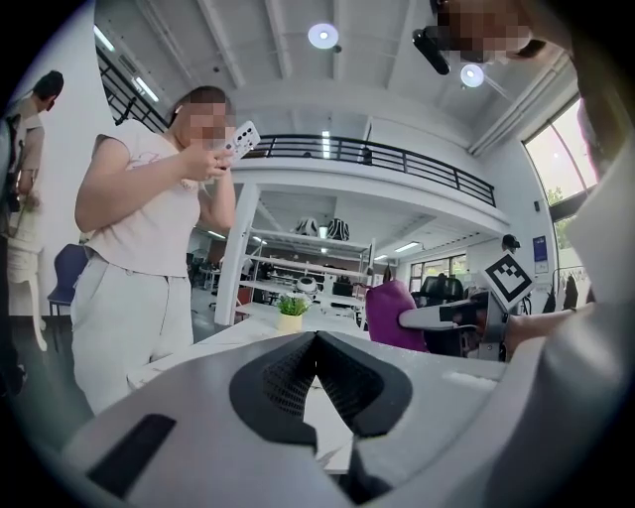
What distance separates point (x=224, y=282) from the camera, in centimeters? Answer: about 205.6 cm
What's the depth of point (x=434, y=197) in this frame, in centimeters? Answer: about 200.0 cm
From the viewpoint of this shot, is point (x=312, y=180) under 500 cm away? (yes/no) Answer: yes
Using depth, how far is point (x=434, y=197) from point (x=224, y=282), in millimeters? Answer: about 3598 mm
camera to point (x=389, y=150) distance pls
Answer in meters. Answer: about 2.416 m
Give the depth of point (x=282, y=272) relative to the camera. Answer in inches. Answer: about 288.2 in
